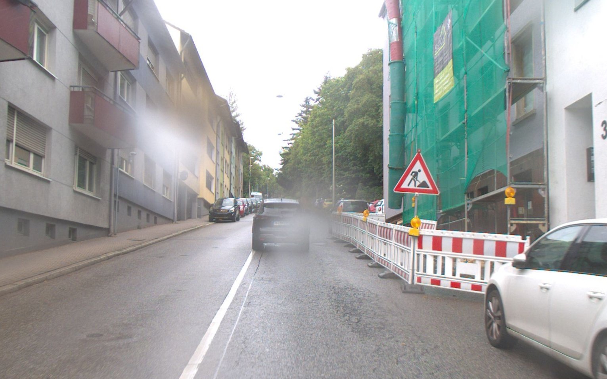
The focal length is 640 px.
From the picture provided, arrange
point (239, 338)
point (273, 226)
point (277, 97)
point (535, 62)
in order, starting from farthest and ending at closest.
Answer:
point (277, 97) > point (273, 226) > point (535, 62) > point (239, 338)

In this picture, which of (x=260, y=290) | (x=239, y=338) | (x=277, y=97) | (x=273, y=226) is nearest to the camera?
(x=239, y=338)

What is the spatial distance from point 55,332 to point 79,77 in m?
14.4

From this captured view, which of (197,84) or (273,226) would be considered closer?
(273,226)

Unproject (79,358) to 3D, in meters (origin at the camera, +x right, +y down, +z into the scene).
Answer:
(-2.28, 1.64, 6.42)

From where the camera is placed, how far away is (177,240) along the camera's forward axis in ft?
80.9

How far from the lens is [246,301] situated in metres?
10.1

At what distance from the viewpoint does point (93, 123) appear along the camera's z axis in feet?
63.6

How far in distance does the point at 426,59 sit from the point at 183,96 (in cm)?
2443

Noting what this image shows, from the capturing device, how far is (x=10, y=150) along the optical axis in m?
15.5

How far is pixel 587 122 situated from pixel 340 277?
5.59 m

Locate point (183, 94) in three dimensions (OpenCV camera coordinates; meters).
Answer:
(-7.83, -5.91, 41.60)

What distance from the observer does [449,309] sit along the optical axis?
9.70 meters

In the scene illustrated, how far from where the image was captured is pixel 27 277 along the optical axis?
12.1 meters

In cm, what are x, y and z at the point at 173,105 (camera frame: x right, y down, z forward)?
(-777, -479, 3813)

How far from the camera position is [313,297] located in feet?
34.4

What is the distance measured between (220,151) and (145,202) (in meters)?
35.6

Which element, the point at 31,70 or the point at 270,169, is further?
the point at 270,169

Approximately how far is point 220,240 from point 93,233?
4.91 meters

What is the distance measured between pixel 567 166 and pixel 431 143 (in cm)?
730

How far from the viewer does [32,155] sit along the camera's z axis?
1676 centimetres

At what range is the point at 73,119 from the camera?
1915 centimetres

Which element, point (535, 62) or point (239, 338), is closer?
point (239, 338)
